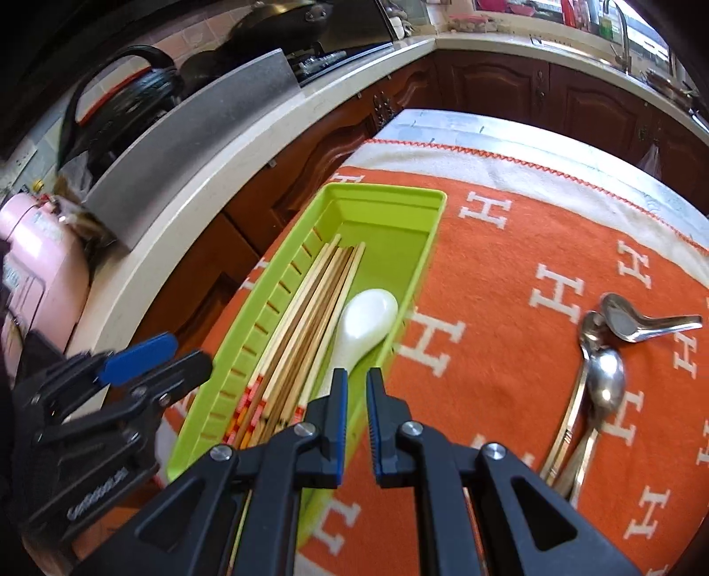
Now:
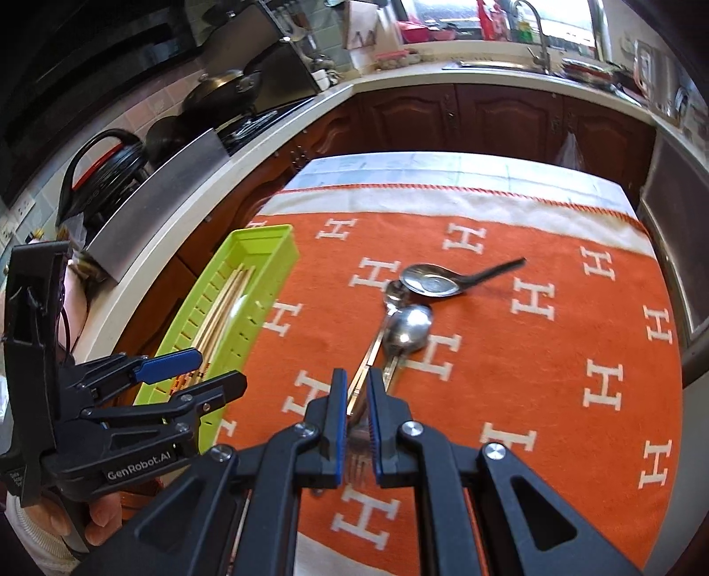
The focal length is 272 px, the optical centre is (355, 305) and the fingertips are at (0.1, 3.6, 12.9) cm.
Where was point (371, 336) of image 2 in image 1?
[569, 389]
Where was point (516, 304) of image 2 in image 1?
[676, 358]
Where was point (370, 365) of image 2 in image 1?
[569, 430]
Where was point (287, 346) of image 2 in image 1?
[450, 393]
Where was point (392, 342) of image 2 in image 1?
[598, 401]
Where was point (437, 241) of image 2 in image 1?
[612, 261]
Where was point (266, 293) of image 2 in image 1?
[410, 296]
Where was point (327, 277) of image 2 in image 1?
[494, 284]
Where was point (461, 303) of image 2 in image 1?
[643, 352]
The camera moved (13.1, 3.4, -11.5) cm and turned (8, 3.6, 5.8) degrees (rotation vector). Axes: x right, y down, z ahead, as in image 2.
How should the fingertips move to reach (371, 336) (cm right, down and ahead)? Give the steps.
Same point in image 1: (569, 389)
Lens distortion: too large to triangulate
Estimated depth: about 25.6 cm
Right of the camera = (x - centre x) * depth / focal length = (371 - 355) * 25.6 / 272 = 1.5 cm
Down from the camera = (y - centre y) * depth / focal length = (336 - 305) * 25.6 / 272 = 2.9 cm
From the fingertips = (right, down, depth) - fingertips = (1.5, 2.9, 25.6) - (0.1, 3.6, 12.9) = (1.4, -0.7, 12.7) cm
If I closed now, would that point be between the fingertips? no
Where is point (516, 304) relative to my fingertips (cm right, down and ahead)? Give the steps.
Same point in image 1: (676, 358)
Lens distortion: too large to triangulate
Estimated depth: about 22.9 cm
Right of the camera: about 15.5 cm
Down from the camera: about -0.1 cm
From the fingertips = (right, down, depth) - fingertips = (15.5, -0.1, 22.9) - (0.1, 3.6, 12.9) = (15.4, -3.7, 10.0) cm
If I closed now, would that point be between the fingertips? no
